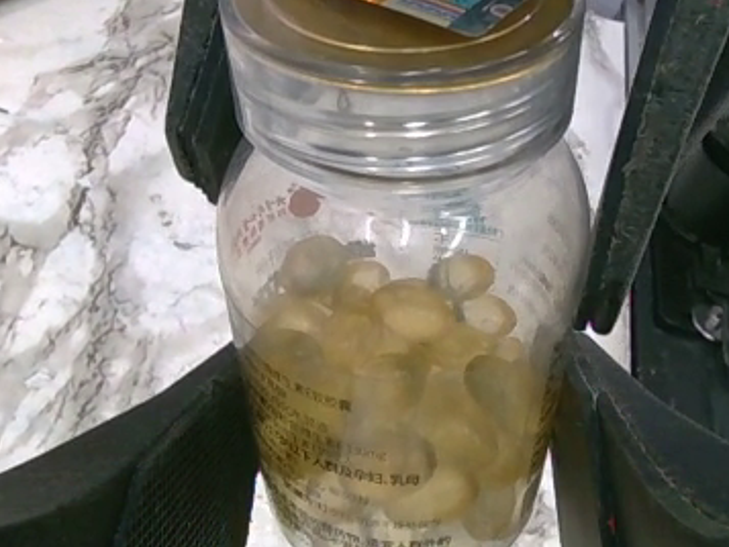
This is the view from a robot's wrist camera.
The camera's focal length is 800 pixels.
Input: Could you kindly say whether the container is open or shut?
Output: The container is shut, with its lid on.
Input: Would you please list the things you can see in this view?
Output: I can see a clear container with printed text, yellowish capsules inside it, dark gripper parts, and a white surface with grey marbling.
Input: In terms of distance to the camera, which is greater: the pills located at [401, 323] or the point at [9, 225]? Reply in plain English.
Output: My answer is the point at [9, 225].
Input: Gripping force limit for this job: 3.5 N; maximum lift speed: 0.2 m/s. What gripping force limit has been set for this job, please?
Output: The gripping force limit is 3.5 N.
Input: Farther one, the bottle located at [401, 221] or the point at [143, 1]? Reply in plain English.
Output: It's the point at [143, 1].
Input: From this vantage point, how far off is the point at [415, 464]? Round it. Reply in plain English.
Output: Around 11 centimeters.
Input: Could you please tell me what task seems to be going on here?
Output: A gripper seems to be grasping or handling a clear container of softgel capsules.
Input: How far is the point at [601, 94] from me, looking through this camera? Round it. Reply in plain English.
Output: Depth: 60 centimeters.
